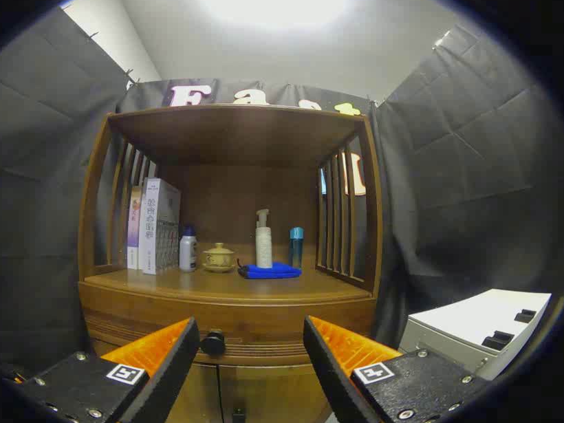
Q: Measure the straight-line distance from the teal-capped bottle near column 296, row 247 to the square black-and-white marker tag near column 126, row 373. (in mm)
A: 575 millimeters.
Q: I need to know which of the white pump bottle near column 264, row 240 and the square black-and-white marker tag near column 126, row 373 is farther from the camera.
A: The white pump bottle.
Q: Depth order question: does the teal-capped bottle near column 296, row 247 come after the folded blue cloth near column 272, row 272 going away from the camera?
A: Yes.
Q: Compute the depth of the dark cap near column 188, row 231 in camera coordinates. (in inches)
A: 21.1 inches.
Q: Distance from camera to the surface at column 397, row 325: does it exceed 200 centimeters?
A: No.
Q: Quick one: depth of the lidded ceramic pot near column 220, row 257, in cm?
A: 54.6 centimeters.
